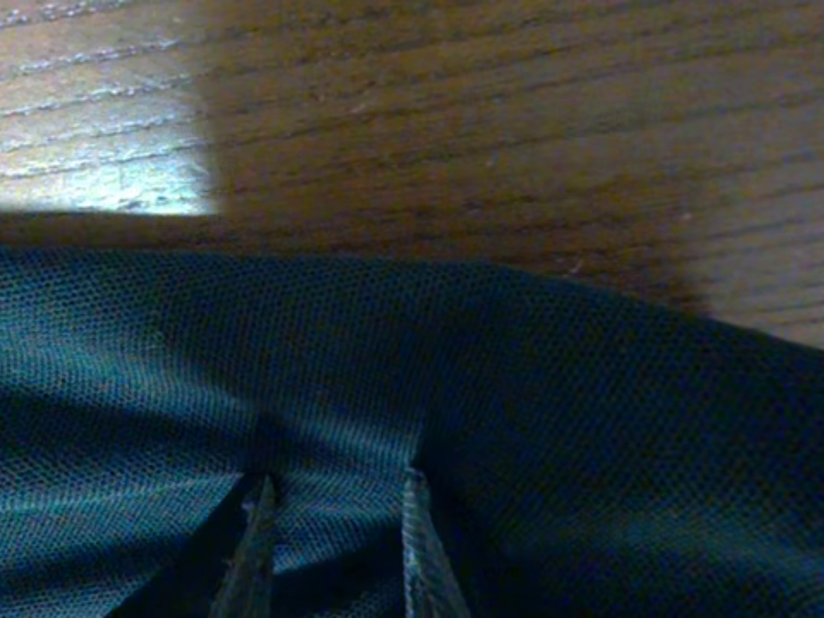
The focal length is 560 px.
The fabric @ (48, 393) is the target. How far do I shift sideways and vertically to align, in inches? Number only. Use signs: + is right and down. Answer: (-1.7, -0.9)
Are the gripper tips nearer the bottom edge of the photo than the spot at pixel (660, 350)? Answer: yes
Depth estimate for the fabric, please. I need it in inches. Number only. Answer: 3.3
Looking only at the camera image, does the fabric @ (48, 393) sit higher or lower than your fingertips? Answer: higher
